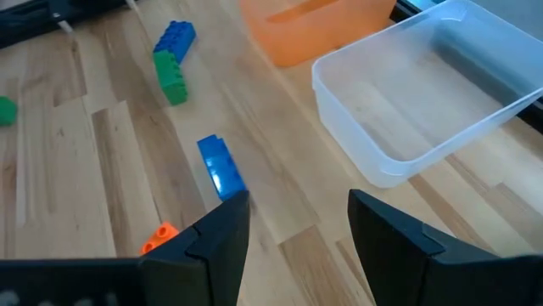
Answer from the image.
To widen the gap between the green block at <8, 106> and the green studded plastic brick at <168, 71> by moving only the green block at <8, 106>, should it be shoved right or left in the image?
Left

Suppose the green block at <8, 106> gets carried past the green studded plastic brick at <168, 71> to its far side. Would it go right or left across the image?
Right

